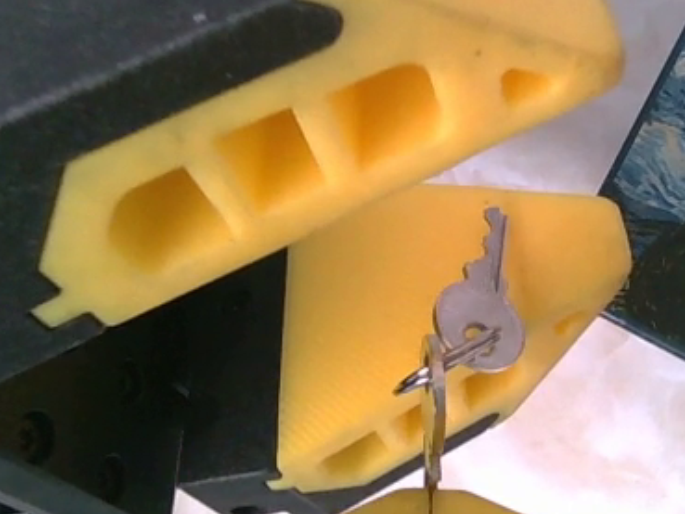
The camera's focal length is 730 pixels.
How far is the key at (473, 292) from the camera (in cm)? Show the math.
True size ≈ 1.1 cm
Edges: (436, 298), (506, 287)
Size in pixels = √((506 − 436)² + (298 − 287)²) = 71 px
Depth = focal length × true size / size in pixels = 730 × 1.1 / 71 = 11.3 cm
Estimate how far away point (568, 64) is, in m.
0.073
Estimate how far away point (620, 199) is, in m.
0.202
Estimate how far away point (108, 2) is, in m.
0.060
